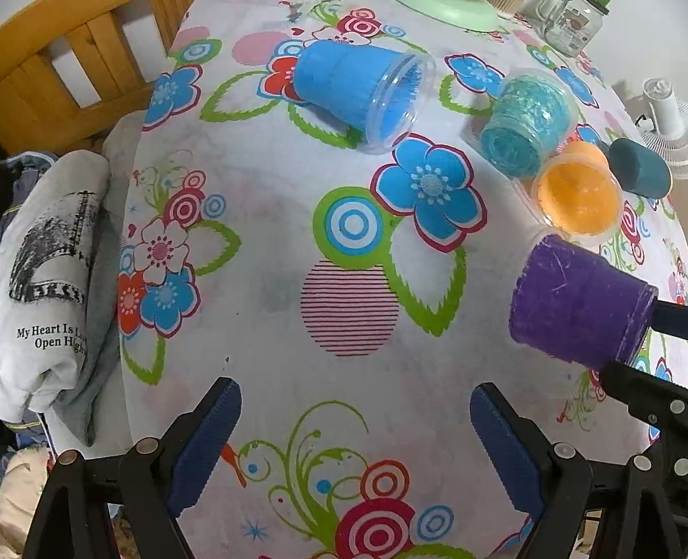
How far is the spot at (x=501, y=198) from me, looking through this camera?
217 mm.
How far is the spot at (x=439, y=424) from where the picture was taken?
168 mm.
Need the farther of the spot at (x=602, y=365) and the spot at (x=567, y=173) from the camera.
The spot at (x=567, y=173).
